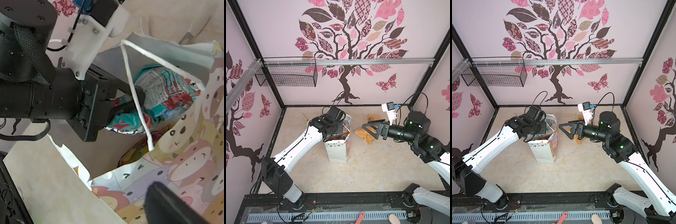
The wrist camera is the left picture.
When you look at this picture and think about how far things are from the camera, which would you say is nearer, the teal snack packet at pixel [163, 88] or point [68, 112]?

point [68, 112]

How far off is point [29, 156] from whoever took this picture? Report lengths in m. Leave out the unit.

0.706

Tell me the distance between the camera and point [96, 117]. Report lengths in m. Leave out the unit.

0.256

How far does point [68, 112] sit from the teal snack packet at pixel [163, 88]? Report lengths in m. Leave out the unit.

0.115

Does point [165, 3] sit beyond the 2 meters mark from the camera? True or false?

False.

Tell me how far into the scene point [65, 115] sits, measured from the camera. Report lengths in m. Leave out the unit.

0.264

Checking: how far is point [219, 132] from point [165, 3]? Report lengths in m. Leave out the unit.

0.564

